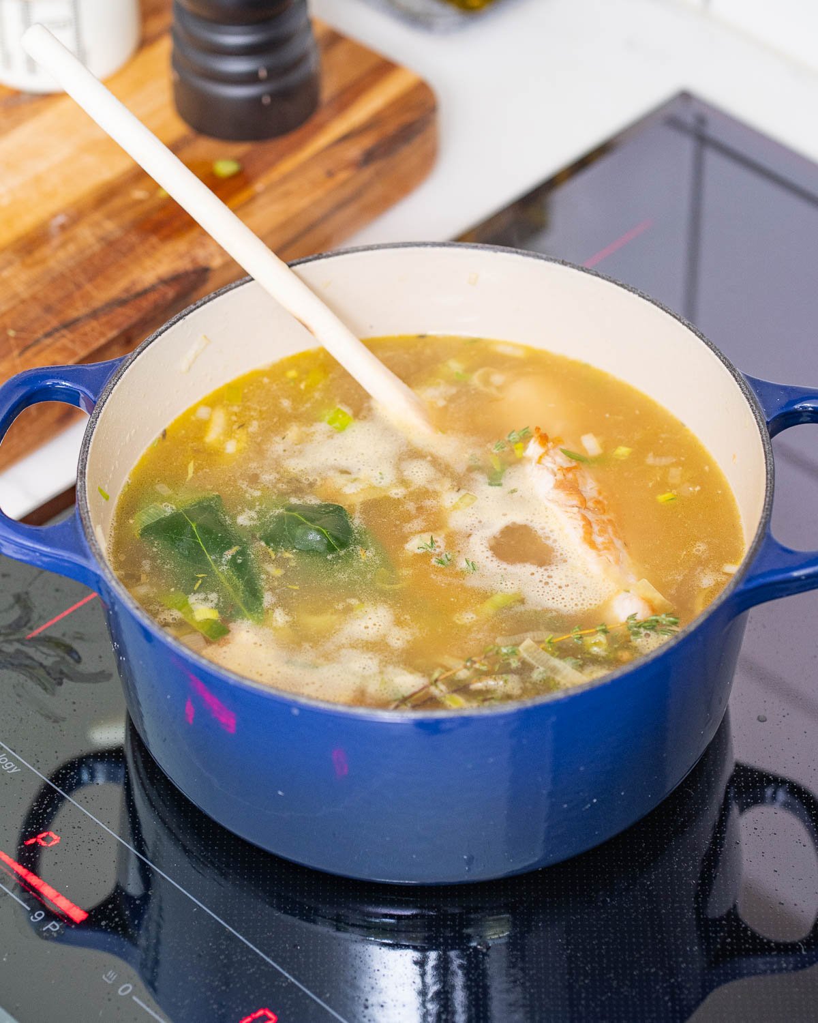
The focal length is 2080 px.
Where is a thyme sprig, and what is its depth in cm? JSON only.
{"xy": [546, 644], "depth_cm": 75.0}
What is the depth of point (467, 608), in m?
0.77
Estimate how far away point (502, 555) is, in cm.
79.6
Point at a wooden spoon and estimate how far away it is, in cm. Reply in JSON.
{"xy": [227, 230], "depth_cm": 80.1}
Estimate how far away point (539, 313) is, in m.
0.86
